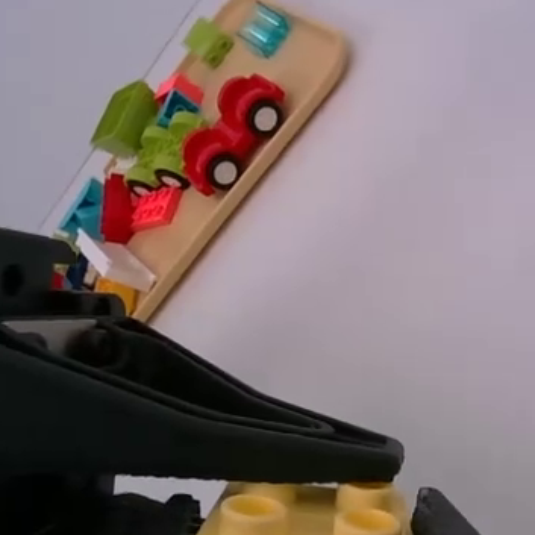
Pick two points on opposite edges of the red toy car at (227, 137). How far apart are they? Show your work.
Real span ≈ 9.4 cm
Endpoints: (192, 184), (271, 80)
Span in the image = √((271 − 192)² + (184 − 80)²) = 131 px
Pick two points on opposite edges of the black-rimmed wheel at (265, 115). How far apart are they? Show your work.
Real span ≈ 2.6 cm
Endpoints: (265, 99), (265, 137)
Span in the image = 137 − 99 = 38 px
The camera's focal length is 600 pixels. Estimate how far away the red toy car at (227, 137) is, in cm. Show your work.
Depth = focal length × real span ÷ span in the image = 600 × 9.4 ÷ 131 = 43.1 cm
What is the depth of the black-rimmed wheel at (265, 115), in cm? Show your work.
Depth = focal length × real span ÷ span in the image = 600 × 2.6 ÷ 38 = 41.1 cm
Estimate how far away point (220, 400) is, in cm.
12.3
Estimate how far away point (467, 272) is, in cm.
26.7
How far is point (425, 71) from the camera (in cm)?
34.8
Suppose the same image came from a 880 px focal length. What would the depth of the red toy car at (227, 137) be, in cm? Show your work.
Depth = focal length × real span ÷ span in the image = 880 × 9.4 ÷ 131 = 63.1 cm
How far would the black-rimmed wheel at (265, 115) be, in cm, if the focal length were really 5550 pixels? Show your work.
Depth = focal length × real span ÷ span in the image = 5550 × 2.6 ÷ 38 = 379.7 cm
